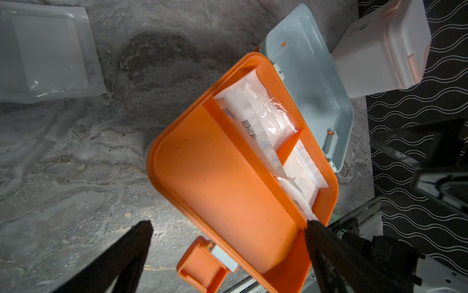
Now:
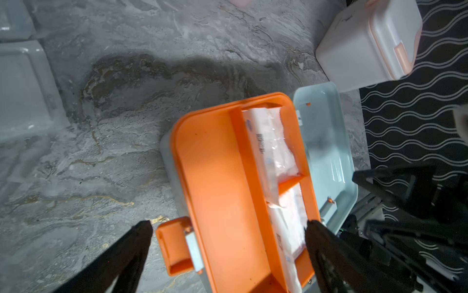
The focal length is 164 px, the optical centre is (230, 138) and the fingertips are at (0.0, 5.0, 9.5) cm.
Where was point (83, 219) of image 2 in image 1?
[109, 186]
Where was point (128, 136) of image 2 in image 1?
[156, 112]
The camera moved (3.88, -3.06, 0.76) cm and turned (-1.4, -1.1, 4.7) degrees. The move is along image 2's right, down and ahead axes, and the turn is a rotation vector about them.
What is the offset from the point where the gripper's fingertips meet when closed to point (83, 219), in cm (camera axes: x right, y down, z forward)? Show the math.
Match in image 1: (109, 186)
Lens distortion: small
Corrected for the turn = (109, 186) rotated by (1.4, 1.1, -4.7) degrees = (119, 190)
Disparity in x = 119 - 83 = 36 px
Pixels from centre = 119 - 230 = -111 px
Depth = (focal length * move right - pixels from centre * move ahead) / disparity = (164 * 3.88 - (-111) * 0.76) / 36 = (636.32 - (-84.36)) / 36 = 720.68 / 36 = 20.0 cm
Right of the camera: about -17.9 cm
Down from the camera: about 9.3 cm
Offset = (right, down, depth) - fingertips = (-17.9, 9.3, 20.0) - (0.0, 5.0, 9.5) = (-17.9, 4.3, 10.5) cm
Would the fingertips close on that exact spot? no
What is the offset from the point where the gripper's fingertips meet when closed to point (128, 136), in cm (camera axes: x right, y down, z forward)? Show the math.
Match in image 1: (156, 112)
Lens distortion: small
Corrected for the turn = (156, 112) rotated by (1.4, 1.1, -4.7) degrees = (157, 114)
Disparity in x = 157 - 128 = 29 px
Pixels from centre = 157 - 230 = -73 px
Depth = (focal length * move right - pixels from centre * move ahead) / disparity = (164 * 3.88 - (-73) * 0.76) / 29 = (636.32 - (-55.48)) / 29 = 691.8 / 29 = 23.9 cm
Right of the camera = (x - centre x) * depth / focal length = (128 - 230) * 23.9 / 164 = -14.9 cm
Down from the camera = (y - centre y) * depth / focal length = (136 - 138) * 23.9 / 164 = -0.3 cm
Offset = (right, down, depth) - fingertips = (-14.9, -0.3, 23.9) - (0.0, 5.0, 9.5) = (-14.9, -5.3, 14.4) cm
Would the fingertips close on that exact spot? no
